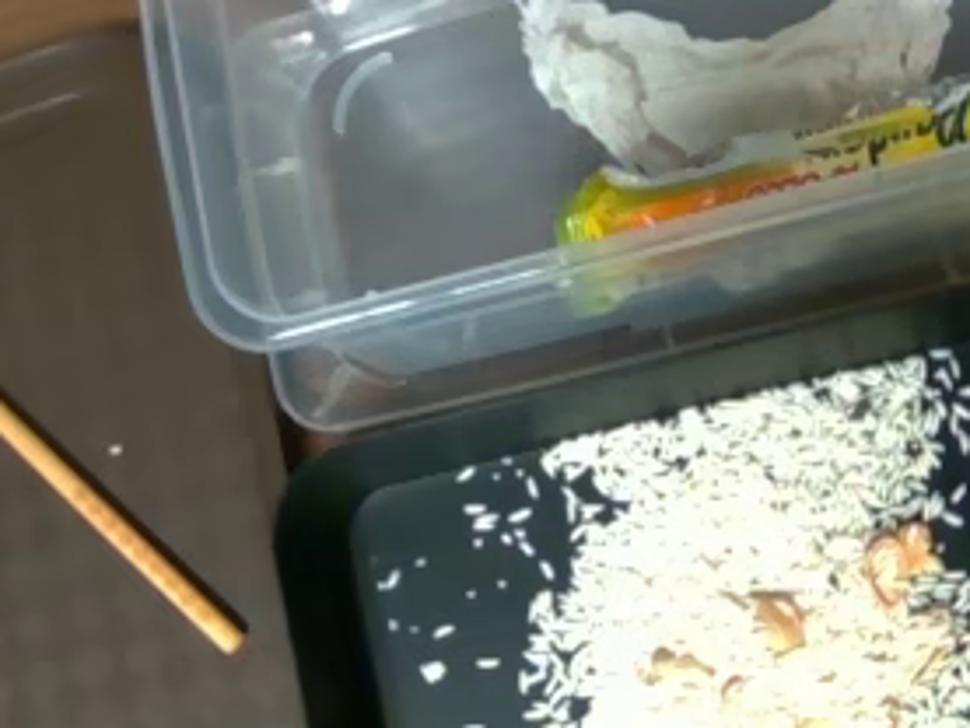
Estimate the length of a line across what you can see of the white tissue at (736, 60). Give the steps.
True size ~ 11.8 cm
Endpoints: (542, 94), (950, 23)
Size in pixels = sqrt((950 - 542)**2 + (94 - 23)**2) = 414 px
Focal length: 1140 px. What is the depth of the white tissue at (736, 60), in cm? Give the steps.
Depth = focal length * true size / size in pixels = 1140 * 11.8 / 414 = 32.5 cm
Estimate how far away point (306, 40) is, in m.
0.365
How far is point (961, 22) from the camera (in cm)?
34.8
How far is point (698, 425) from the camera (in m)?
0.339
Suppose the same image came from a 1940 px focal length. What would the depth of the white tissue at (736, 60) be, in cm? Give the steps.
Depth = focal length * true size / size in pixels = 1940 * 11.8 / 414 = 55.3 cm
